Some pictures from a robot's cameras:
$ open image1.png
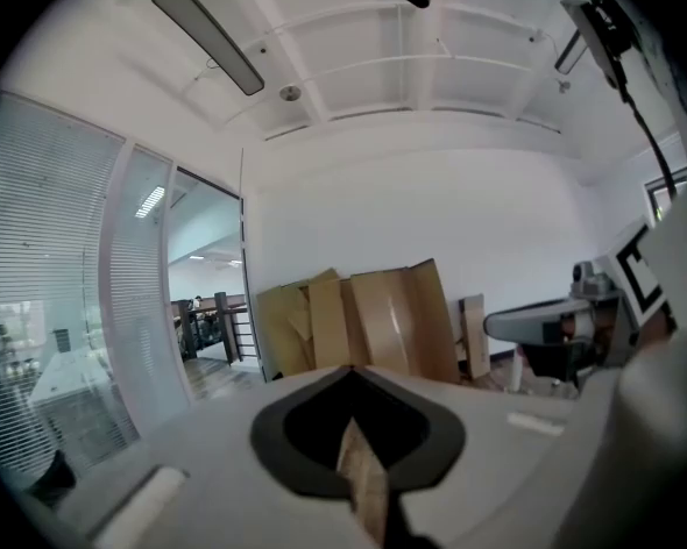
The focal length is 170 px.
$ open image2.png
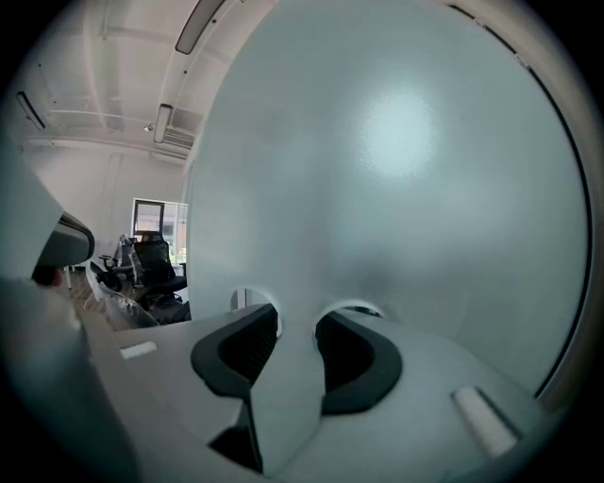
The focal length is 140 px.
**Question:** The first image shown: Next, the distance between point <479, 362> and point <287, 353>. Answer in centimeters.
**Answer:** 176

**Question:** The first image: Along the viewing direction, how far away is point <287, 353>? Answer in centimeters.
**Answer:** 149

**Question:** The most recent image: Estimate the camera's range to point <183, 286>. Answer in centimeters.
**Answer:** 124

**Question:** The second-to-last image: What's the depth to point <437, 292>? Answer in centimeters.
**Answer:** 133

